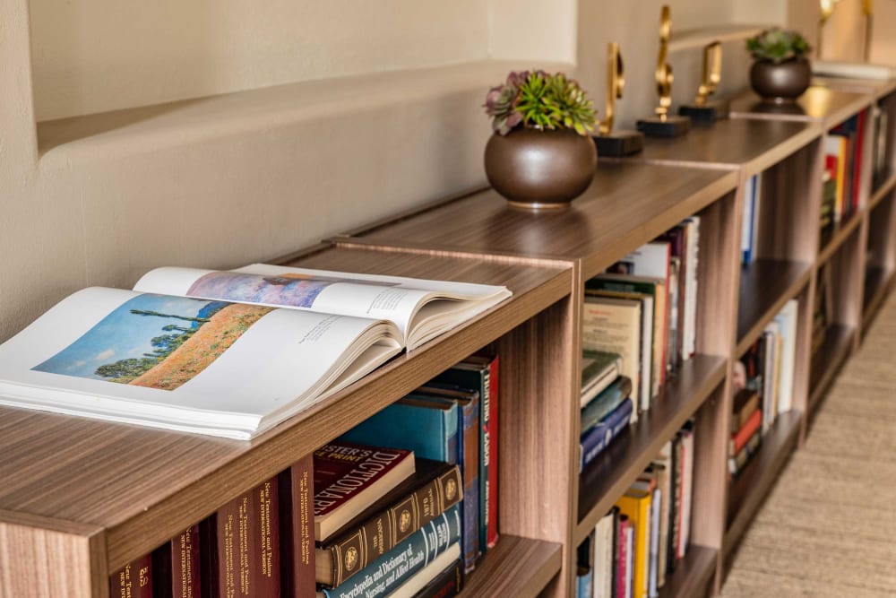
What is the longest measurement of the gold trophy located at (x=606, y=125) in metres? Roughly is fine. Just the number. 0.2
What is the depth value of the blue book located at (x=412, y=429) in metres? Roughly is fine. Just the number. 1.9
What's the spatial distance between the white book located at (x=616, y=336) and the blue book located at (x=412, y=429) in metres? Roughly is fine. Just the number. 0.7
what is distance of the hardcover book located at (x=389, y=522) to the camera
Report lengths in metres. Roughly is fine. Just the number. 1.7
